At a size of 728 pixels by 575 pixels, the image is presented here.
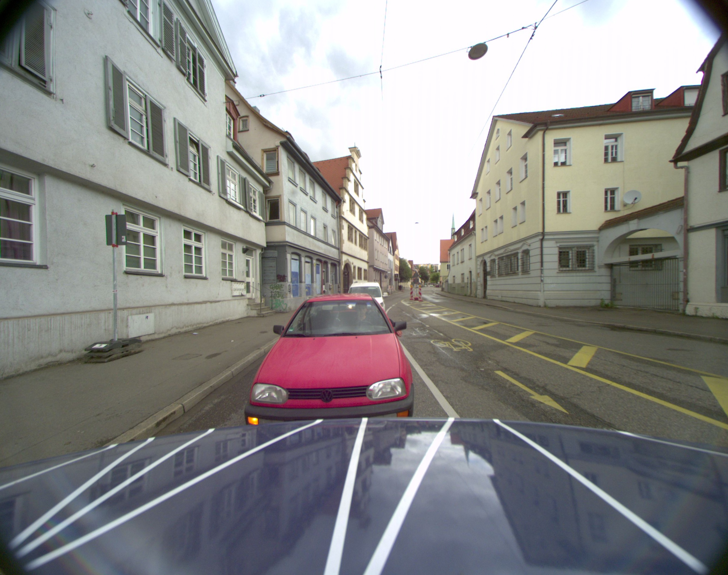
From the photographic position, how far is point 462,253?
112ft

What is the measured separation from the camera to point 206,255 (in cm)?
923

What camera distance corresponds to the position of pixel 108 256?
5.19 m

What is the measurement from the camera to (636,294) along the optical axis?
14935 millimetres

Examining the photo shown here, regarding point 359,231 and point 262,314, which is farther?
point 359,231

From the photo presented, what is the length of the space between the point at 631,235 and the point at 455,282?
2475 centimetres

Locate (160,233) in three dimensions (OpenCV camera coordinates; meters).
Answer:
(-5.81, -1.62, 7.26)

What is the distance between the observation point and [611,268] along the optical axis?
14779 mm

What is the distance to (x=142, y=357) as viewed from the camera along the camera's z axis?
227 inches

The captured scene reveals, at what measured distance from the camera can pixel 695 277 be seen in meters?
10.3

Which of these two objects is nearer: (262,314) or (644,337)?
(644,337)

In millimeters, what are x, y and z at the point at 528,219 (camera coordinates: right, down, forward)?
(10627, -4576, 16641)

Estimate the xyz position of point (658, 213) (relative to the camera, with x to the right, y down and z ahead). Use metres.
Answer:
(13.43, -3.51, 11.70)

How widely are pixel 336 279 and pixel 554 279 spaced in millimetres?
16226

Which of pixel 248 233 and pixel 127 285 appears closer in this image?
pixel 127 285

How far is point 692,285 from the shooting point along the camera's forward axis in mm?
10392

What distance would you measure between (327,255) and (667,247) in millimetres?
21248

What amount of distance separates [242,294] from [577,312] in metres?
17.0

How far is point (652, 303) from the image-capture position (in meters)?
14.8

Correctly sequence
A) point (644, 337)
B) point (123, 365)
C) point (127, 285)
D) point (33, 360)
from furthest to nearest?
1. point (644, 337)
2. point (127, 285)
3. point (123, 365)
4. point (33, 360)

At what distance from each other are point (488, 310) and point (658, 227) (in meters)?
8.33

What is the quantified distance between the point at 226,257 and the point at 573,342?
1249 centimetres

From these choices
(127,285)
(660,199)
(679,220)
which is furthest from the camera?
(660,199)
